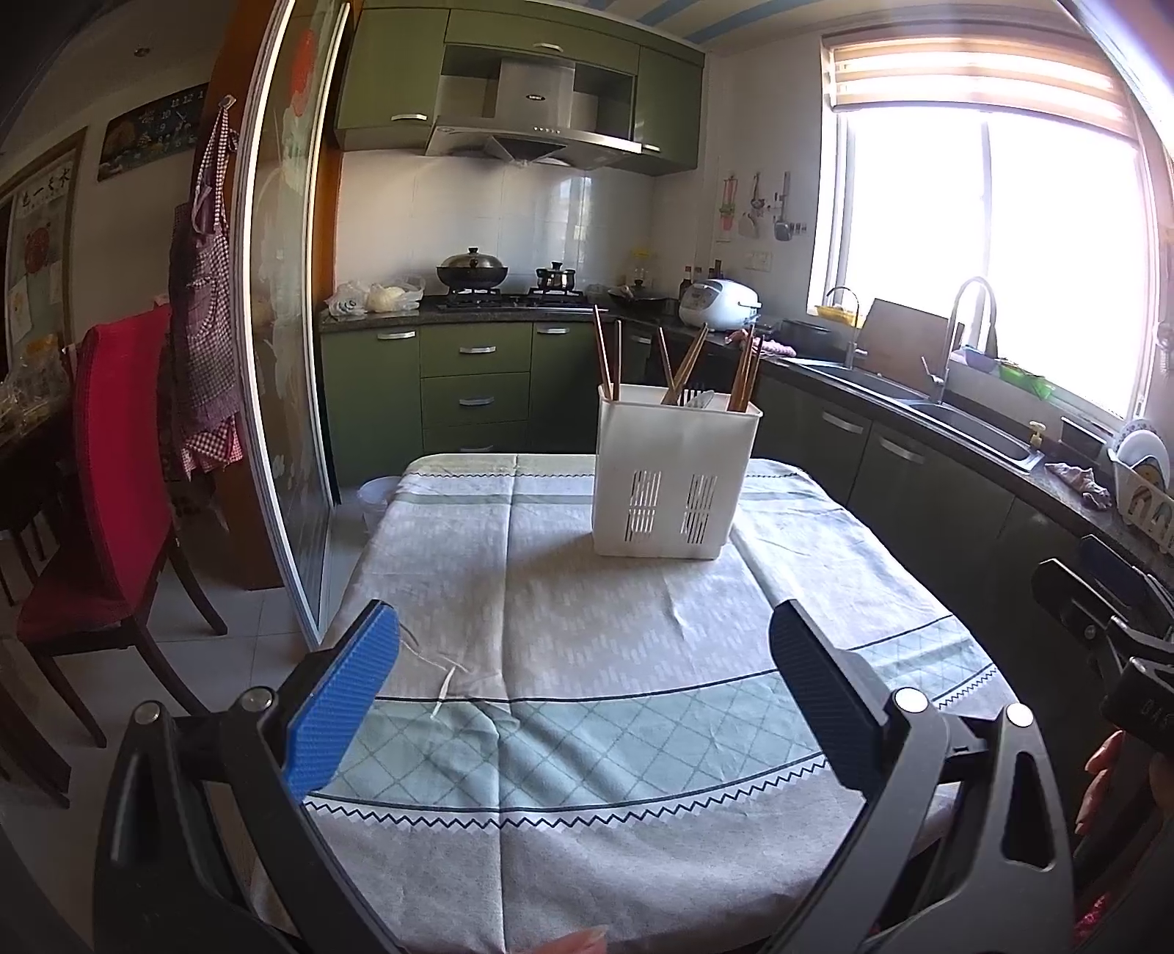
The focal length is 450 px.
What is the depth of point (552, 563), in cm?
42.5
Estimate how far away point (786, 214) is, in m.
1.575
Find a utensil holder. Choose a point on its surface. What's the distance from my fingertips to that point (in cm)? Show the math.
Where the fingertips would meet: at (582, 598), depth ~ 13.1 cm
Utensil holder: at (670, 468), depth ~ 39.5 cm
Forward = object depth - fingertip depth = 39.5 - 13.1 = 26.4 cm
Right of the fingertips ~ 7.7 cm
Down from the fingertips ~ -4.6 cm
Distance = sqrt(forward**2 + right**2 + down**2) = sqrt(26.4**2 + 7.7**2 + (-4.6)**2) = 27.9 cm
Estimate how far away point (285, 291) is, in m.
1.004
